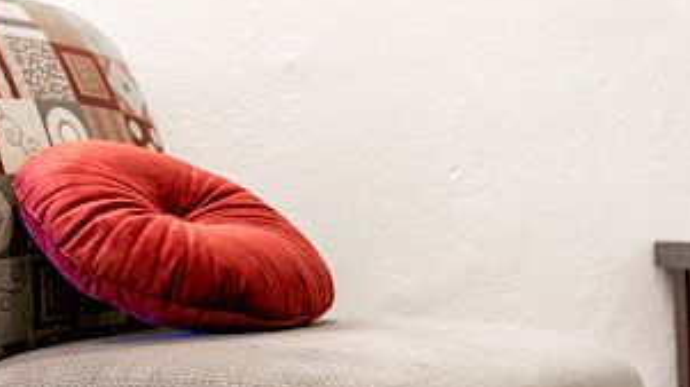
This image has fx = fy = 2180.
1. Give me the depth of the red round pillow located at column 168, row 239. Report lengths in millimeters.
Approximately 2260 mm.
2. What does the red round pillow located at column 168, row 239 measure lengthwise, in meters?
About 0.357 m, I think.
